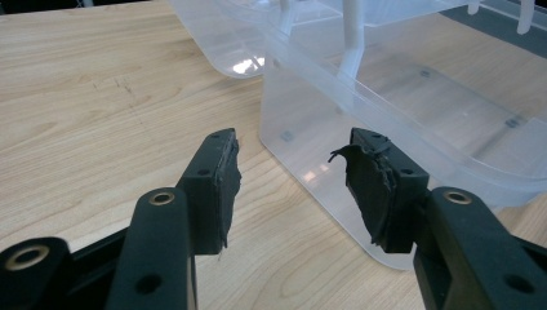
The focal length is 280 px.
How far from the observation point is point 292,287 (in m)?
0.173

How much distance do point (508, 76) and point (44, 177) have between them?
1.917 ft

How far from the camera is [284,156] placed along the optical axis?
0.234 m

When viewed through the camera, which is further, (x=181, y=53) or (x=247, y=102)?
(x=181, y=53)

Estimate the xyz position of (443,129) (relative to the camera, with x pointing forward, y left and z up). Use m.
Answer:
(0.304, -0.187, 0.027)

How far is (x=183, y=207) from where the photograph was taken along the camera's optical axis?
0.070 meters

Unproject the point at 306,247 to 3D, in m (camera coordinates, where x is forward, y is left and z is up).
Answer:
(0.192, -0.024, -0.064)

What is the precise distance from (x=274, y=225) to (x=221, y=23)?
0.720 ft

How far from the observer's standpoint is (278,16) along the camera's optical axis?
0.190 m

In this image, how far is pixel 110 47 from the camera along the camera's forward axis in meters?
0.335

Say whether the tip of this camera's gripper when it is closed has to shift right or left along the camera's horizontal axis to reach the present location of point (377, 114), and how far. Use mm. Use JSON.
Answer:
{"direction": "right", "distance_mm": 42}

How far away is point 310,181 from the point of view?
222 mm

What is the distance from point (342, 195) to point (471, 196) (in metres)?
0.138

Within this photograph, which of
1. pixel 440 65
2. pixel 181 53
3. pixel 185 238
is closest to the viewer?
pixel 185 238

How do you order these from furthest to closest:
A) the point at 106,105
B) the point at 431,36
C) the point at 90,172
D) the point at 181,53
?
the point at 431,36 → the point at 181,53 → the point at 106,105 → the point at 90,172

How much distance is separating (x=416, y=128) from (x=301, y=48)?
0.082 m

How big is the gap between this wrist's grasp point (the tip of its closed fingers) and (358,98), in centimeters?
5.9

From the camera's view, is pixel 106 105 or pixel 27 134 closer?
pixel 27 134

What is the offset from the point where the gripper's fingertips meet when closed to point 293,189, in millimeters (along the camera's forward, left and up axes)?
(112, -6, -21)

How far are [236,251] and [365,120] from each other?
0.115 meters

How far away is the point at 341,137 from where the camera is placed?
0.178 m

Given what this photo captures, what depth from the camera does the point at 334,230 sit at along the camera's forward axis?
0.204 metres

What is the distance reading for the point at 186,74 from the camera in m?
0.316

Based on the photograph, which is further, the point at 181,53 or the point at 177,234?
the point at 181,53

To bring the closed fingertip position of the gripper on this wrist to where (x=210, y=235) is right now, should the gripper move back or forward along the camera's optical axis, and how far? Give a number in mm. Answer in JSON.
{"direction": "back", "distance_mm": 30}

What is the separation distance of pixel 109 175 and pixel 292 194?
142mm

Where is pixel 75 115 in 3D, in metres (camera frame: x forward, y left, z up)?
(0.250, 0.177, 0.035)
